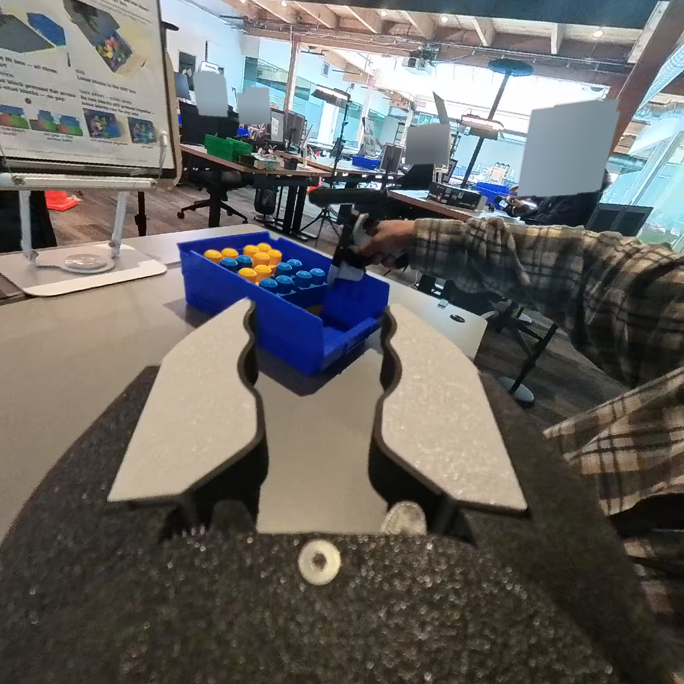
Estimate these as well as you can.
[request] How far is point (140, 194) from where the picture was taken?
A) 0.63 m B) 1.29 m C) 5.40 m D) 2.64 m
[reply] B
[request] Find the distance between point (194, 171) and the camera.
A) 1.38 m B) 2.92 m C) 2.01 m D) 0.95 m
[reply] B
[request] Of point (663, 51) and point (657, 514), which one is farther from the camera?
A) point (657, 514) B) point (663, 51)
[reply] B
